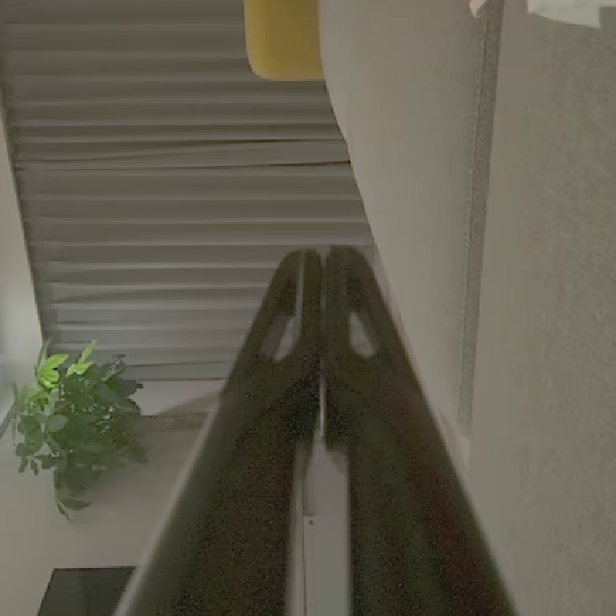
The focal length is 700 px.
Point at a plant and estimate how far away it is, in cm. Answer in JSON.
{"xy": [80, 411], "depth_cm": 344.9}
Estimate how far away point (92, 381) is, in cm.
359.8
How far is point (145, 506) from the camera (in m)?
3.442
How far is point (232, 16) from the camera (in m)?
3.621
